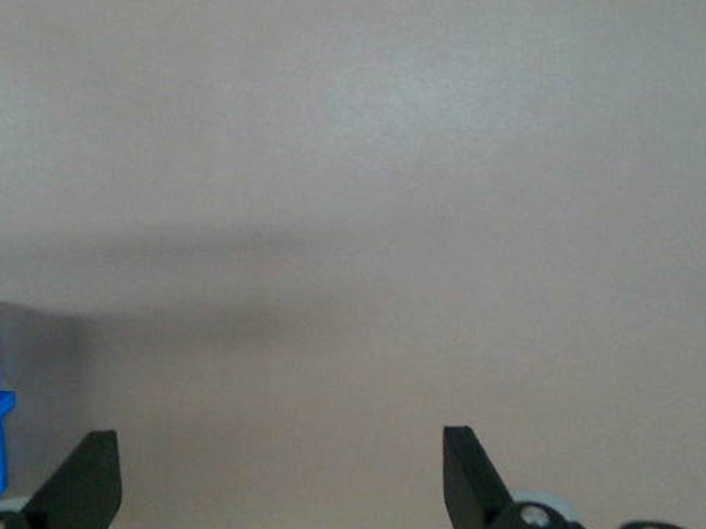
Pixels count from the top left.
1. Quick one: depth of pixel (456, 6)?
about 56.8 centimeters
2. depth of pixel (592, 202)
about 61.6 centimeters
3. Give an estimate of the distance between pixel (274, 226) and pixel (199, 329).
about 14.8 centimeters
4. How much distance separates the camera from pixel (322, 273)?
about 62.2 centimeters
